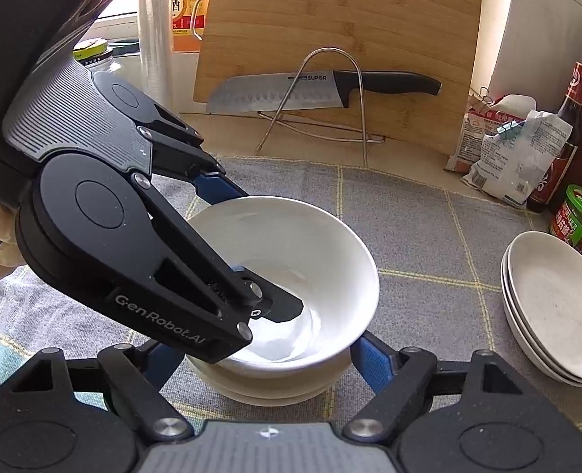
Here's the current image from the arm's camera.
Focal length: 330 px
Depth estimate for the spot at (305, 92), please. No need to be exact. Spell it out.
thirty-eight centimetres
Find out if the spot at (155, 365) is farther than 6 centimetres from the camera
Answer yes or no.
yes
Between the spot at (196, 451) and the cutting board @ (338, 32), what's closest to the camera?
the spot at (196, 451)
